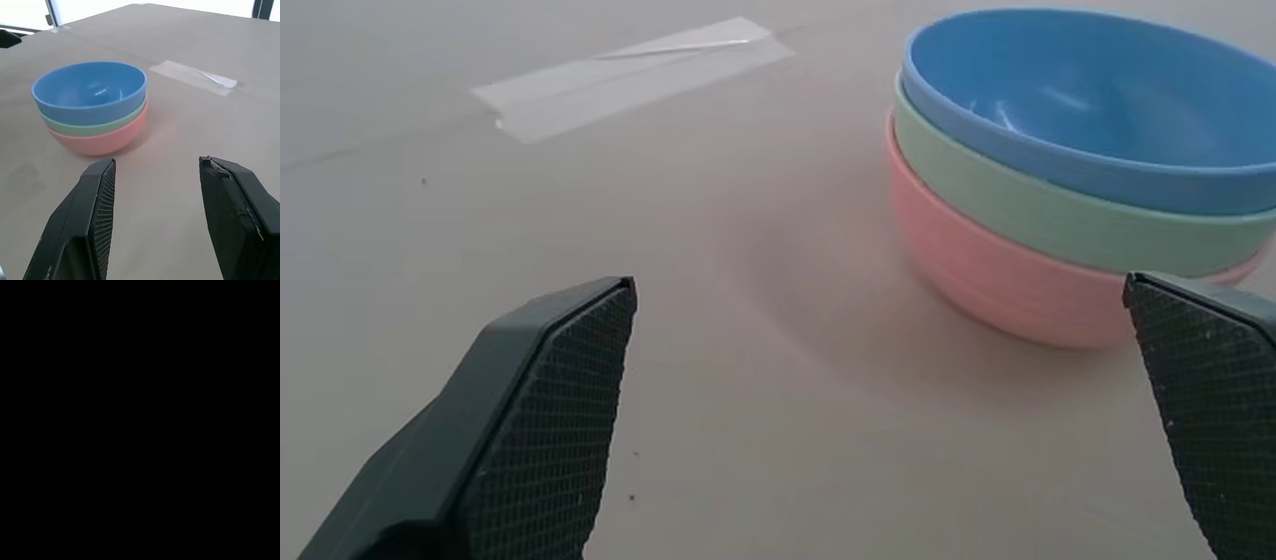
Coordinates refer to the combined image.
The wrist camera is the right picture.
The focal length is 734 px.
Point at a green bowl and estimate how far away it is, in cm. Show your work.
Position in the image: (1063, 218)
Edges: (896, 144), (1260, 248)
Size in pixels = √((1260 − 896)² + (248 − 144)²) = 379 px
Actual size ≈ 10.9 cm
Depth = focal length × actual size ÷ size in pixels = 734 × 10.9 ÷ 379 = 21.1 cm
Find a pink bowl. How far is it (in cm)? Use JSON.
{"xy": [1010, 292], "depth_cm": 21.6}
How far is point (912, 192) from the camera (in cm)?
22.8
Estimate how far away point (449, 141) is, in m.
0.317
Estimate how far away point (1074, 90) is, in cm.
29.2
